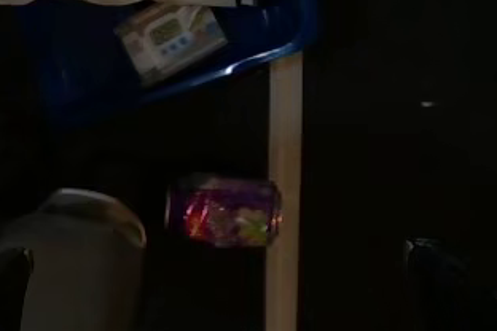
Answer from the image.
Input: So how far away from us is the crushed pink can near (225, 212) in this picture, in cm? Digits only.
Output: 58.3
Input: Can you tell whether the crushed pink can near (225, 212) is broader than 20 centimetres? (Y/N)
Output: N
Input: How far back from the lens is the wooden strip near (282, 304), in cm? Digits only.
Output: 64.1
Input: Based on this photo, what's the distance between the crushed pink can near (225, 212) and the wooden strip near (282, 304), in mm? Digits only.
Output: 132
